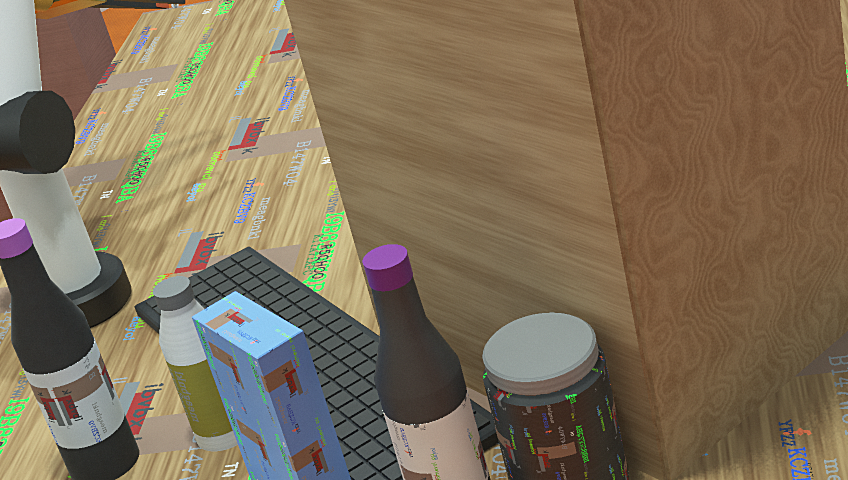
Input: the depth at the bottle at (x=420, y=379)? Use cm. Use a full sentence.
Output: The distance between the lens and the bottle at (x=420, y=379) is 101.2 cm.
Input: Looking at this photo, what's the depth of the jar at (x=553, y=401)? Use cm. Use a full sentence.
Output: From the lens, the jar at (x=553, y=401) is about 101.6 cm away.
Input: dist pixel (x=832, y=26) to the jar at (x=553, y=401)? Use cm. Use a full sentence.
Output: The distance from pixel (x=832, y=26) to the jar at (x=553, y=401) is 33.5 cm.
